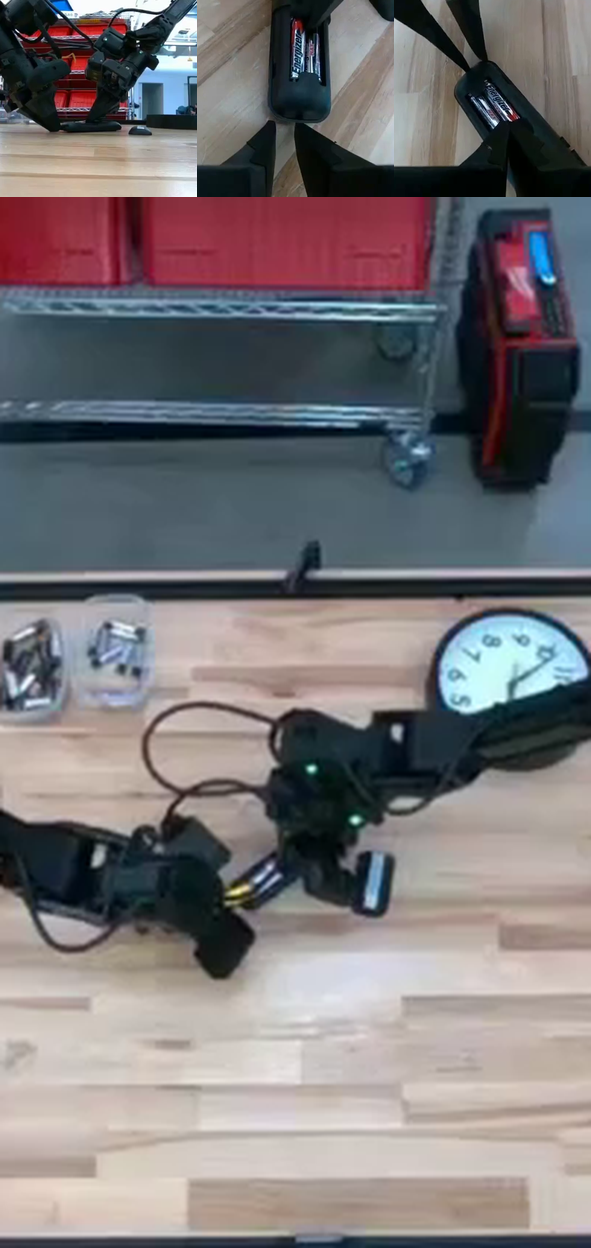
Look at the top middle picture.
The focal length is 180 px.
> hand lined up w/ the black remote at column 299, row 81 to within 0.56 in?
no
